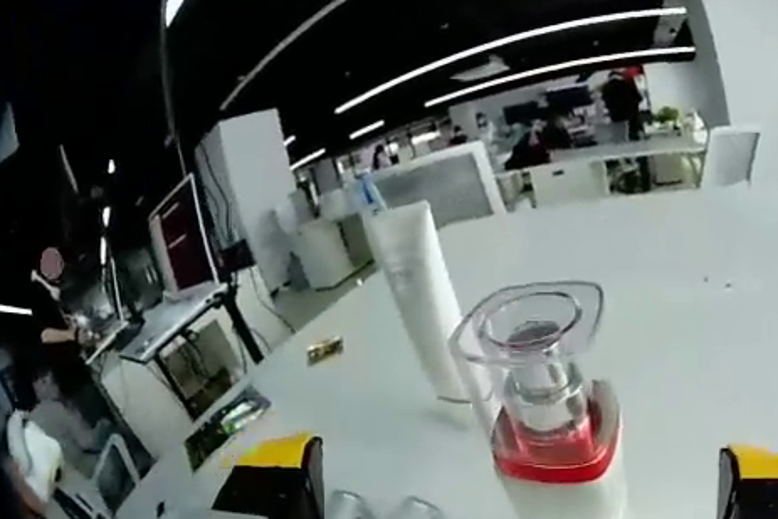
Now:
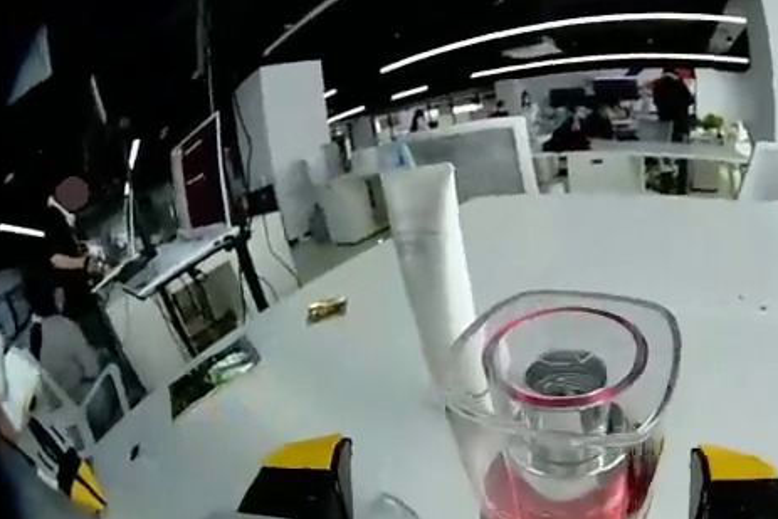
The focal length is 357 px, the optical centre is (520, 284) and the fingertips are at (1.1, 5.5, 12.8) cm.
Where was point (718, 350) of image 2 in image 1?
[694, 333]
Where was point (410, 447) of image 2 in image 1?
[423, 454]
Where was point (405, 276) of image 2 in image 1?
[399, 304]
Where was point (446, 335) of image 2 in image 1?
[442, 348]
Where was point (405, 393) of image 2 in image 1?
[411, 411]
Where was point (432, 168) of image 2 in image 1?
[412, 206]
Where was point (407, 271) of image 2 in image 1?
[400, 299]
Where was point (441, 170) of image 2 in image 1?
[419, 206]
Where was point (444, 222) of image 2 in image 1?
[427, 250]
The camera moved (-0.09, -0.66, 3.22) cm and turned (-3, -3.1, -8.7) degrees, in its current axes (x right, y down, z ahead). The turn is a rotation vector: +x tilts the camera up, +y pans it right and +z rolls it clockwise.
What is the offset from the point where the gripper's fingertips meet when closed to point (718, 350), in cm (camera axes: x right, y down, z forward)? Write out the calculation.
In image 1: (694, 333)
Lens distortion: too large to triangulate
Depth ≈ 29.4 cm
Right of the camera ≈ 18.5 cm
Down from the camera ≈ 6.2 cm
Offset = (right, down, depth) − fingertips = (18.5, 6.2, 29.4) − (1.1, 5.5, 12.8) = (17.4, 0.7, 16.6) cm
Between the fingers? no
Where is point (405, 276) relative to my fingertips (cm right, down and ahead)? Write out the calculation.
In image 1: (399, 304)
Lens distortion: too large to triangulate
Depth ≈ 21.3 cm
Right of the camera ≈ -7.1 cm
Down from the camera ≈ -0.5 cm
Offset = (right, down, depth) − fingertips = (-7.1, -0.5, 21.3) − (1.1, 5.5, 12.8) = (-8.2, -6.0, 8.5) cm
Between the fingers? no
